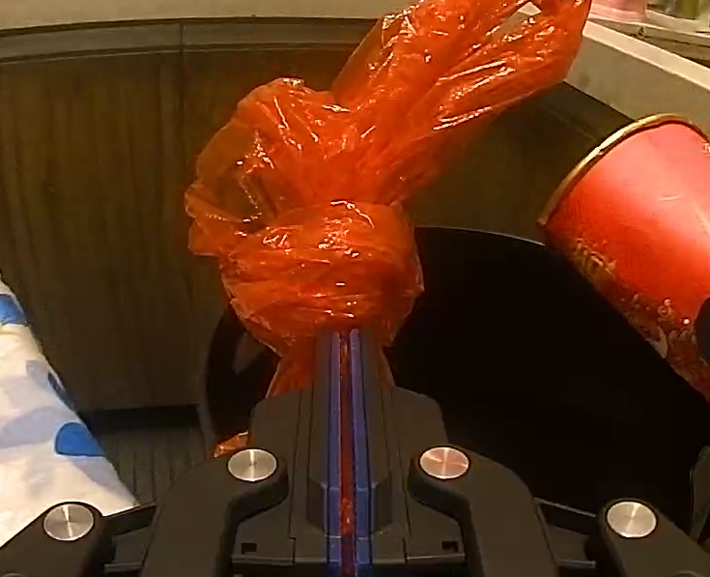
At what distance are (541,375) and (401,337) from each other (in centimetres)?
8.7

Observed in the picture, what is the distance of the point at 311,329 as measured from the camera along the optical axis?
128 mm

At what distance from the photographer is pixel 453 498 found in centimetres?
7.8

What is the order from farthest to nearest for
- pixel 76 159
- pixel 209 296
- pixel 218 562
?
pixel 209 296 > pixel 76 159 > pixel 218 562

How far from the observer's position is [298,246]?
0.416ft

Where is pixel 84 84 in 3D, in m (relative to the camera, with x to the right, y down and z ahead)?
(-0.339, -0.246, 0.659)

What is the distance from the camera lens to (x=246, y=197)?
13.5 cm

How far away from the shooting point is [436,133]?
0.424 feet

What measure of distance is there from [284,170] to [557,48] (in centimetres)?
7.1

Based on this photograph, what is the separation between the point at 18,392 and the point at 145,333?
0.612 metres

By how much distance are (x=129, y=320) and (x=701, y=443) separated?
81.4cm

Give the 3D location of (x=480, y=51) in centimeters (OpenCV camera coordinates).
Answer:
(3.0, -5.4, 12.9)

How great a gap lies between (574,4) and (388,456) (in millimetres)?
115

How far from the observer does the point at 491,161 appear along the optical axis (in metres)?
0.696

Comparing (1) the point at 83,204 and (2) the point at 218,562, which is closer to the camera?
(2) the point at 218,562

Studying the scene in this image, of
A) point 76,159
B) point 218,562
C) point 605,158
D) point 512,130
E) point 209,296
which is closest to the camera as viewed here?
point 218,562

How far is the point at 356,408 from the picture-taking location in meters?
0.099

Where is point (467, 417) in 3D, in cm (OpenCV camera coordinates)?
(7.1, 8.3, 37.2)

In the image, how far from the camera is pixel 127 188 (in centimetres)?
75.2

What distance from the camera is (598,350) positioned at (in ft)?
1.021

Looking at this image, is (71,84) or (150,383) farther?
(150,383)

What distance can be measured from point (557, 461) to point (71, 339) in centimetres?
77.5

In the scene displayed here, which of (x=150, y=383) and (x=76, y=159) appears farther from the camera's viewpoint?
(x=150, y=383)
